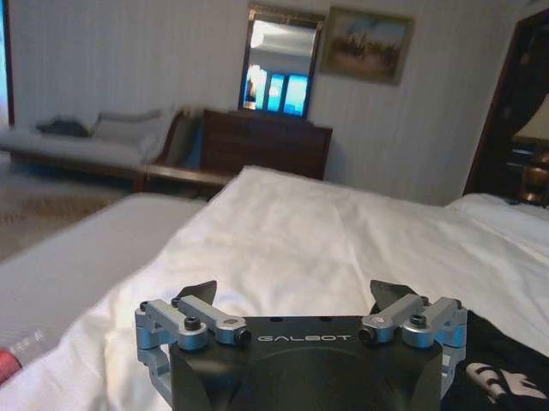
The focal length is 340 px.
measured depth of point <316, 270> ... 2.2ft
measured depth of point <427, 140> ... 11.3ft
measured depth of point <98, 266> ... 3.0ft
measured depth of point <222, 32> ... 10.6ft
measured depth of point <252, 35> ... 10.5ft
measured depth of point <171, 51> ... 10.9ft
